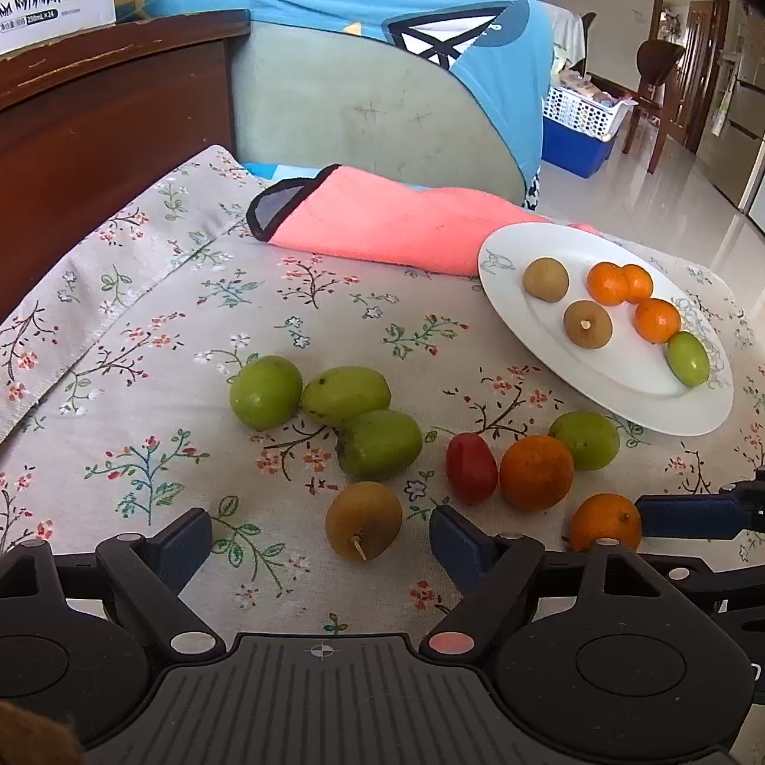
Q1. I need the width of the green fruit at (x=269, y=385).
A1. Around 1.3 inches, I'd say.

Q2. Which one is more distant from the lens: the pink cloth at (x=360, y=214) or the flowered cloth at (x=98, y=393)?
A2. My answer is the pink cloth.

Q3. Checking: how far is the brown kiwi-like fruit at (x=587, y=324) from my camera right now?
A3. Around 8.3 inches.

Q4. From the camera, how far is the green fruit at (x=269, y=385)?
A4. It's 7.3 inches away.

